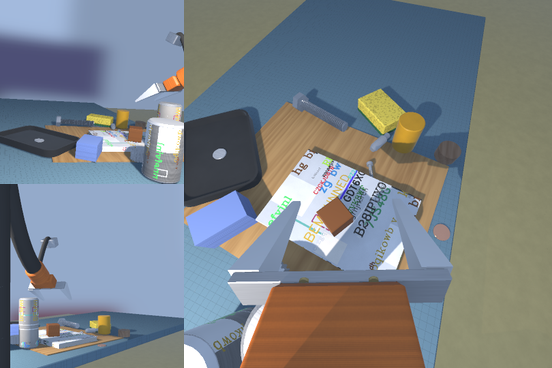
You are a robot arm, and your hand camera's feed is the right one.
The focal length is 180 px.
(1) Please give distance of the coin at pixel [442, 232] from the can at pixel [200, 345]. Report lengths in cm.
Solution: approx 28.9 cm
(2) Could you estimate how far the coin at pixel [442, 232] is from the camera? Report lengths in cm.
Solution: Its depth is about 28.1 cm.
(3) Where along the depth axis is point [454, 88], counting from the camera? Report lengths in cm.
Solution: That's 43.4 cm.
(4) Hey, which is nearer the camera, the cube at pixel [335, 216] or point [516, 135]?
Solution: Closer: the cube at pixel [335, 216]
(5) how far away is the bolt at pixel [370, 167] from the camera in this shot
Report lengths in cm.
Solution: Its depth is about 30.9 cm.
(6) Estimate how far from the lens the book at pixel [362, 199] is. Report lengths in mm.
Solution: It's about 279 mm away.
